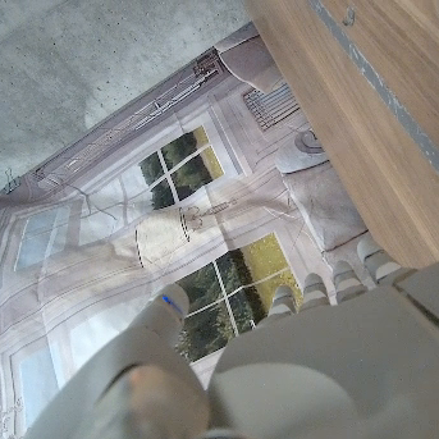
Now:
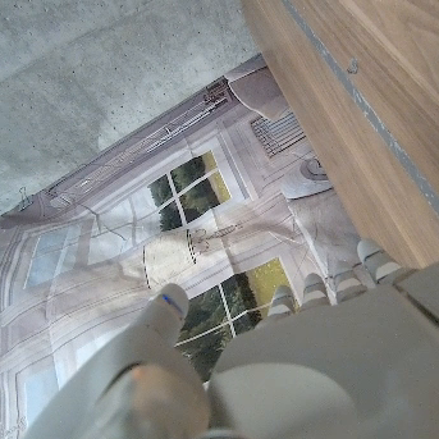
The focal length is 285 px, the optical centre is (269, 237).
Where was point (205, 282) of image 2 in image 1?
[200, 259]
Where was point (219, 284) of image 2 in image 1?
[214, 261]
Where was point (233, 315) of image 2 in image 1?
[229, 291]
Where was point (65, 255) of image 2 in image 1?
[55, 236]
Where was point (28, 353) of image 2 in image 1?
[22, 335]
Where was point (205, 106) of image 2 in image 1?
[195, 79]
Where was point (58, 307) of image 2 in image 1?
[50, 289]
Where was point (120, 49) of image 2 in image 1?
[103, 18]
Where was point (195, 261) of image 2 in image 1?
[188, 239]
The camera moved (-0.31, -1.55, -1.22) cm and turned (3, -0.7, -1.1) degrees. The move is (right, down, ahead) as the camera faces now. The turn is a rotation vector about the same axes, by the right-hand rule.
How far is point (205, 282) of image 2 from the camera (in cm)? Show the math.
Match in image 1: (200, 259)
Lens distortion: small
With the camera's turn undone = (200, 259) rotated by (-3, 0.7, 1.1) degrees = (203, 273)
Shift in y = 273 - 282 = -9 px, too small to triangulate
Depth: about 55.8 cm
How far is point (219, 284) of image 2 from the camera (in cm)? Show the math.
Match in image 1: (214, 261)
Lens distortion: small
With the camera's turn undone = (214, 261) rotated by (-3, 0.7, 1.1) degrees = (217, 275)
Shift in y = 275 - 284 = -9 px, too small to triangulate
Depth: about 54.7 cm
